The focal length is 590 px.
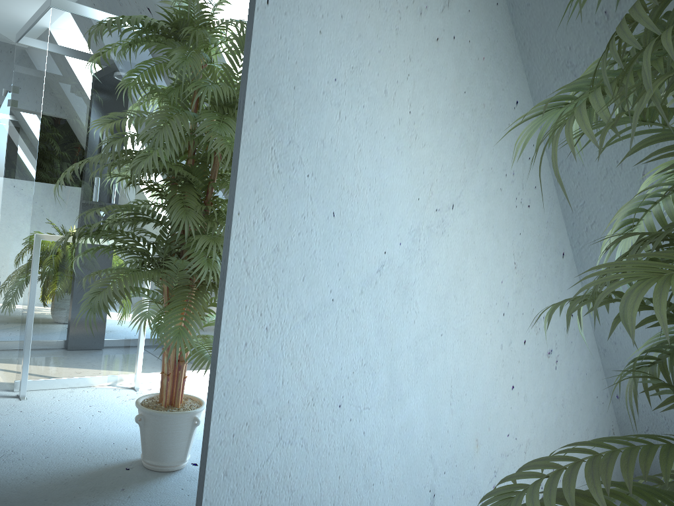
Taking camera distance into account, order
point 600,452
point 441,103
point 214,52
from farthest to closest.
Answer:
point 600,452
point 441,103
point 214,52

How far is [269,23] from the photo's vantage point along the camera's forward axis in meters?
1.36

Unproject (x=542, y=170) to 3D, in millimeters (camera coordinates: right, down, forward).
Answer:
(727, -289, 2070)

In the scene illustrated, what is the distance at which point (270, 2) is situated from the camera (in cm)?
135

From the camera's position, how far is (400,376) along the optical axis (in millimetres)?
1727

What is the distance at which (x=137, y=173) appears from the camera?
1.22 meters

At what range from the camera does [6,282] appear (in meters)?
1.09

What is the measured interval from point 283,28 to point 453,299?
3.13 feet

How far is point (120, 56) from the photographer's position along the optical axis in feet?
3.86

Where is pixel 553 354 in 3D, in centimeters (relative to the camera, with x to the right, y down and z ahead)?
(82, 38, 222)

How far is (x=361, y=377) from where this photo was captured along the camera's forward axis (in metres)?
1.63

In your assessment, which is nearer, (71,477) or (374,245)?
(71,477)

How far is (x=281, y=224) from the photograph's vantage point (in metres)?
1.42

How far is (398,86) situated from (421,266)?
52 cm

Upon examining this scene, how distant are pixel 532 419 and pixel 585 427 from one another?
408 millimetres

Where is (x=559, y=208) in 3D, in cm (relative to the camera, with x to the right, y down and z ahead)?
(82, -16, 216)

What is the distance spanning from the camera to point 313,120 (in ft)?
4.77

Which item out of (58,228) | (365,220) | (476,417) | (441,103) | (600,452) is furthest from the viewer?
(600,452)

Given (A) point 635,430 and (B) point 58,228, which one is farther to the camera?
(A) point 635,430

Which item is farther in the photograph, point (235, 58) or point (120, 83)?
point (235, 58)

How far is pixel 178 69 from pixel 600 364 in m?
2.06

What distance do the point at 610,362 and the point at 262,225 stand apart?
1.73 m

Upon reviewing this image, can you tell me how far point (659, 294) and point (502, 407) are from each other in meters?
1.62
